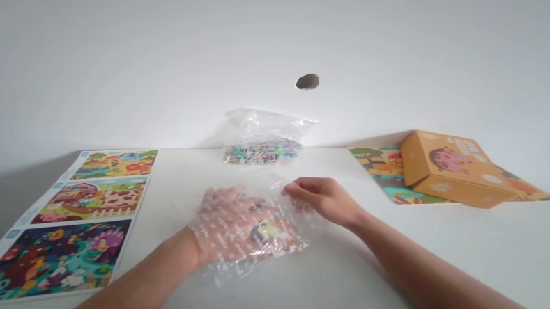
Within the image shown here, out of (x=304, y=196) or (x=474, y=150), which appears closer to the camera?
(x=304, y=196)

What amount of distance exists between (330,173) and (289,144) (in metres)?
0.121

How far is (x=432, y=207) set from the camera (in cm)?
42.4

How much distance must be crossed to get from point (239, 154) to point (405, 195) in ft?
1.103

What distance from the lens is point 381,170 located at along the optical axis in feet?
1.651

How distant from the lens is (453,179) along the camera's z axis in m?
0.408

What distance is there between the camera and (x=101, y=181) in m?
0.384

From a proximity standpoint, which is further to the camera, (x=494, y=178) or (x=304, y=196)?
(x=494, y=178)

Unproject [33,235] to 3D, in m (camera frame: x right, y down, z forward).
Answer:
(-0.356, 0.158, 0.281)

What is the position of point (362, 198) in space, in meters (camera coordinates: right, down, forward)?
(0.157, 0.107, 0.424)

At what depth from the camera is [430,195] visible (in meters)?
0.441

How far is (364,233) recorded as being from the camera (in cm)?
28.6

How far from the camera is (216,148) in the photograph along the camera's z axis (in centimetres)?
52.4

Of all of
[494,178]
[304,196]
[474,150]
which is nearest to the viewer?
[304,196]

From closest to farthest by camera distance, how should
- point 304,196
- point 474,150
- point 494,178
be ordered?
1. point 304,196
2. point 494,178
3. point 474,150

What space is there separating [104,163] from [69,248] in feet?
0.768

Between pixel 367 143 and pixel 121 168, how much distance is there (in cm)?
58.8

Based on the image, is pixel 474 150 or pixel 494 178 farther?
pixel 474 150

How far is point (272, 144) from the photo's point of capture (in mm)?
507

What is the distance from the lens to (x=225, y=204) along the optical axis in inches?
11.52

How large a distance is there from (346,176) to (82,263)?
18.48 inches

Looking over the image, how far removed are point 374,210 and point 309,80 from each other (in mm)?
341

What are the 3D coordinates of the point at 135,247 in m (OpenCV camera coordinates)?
(-0.196, 0.173, 0.285)
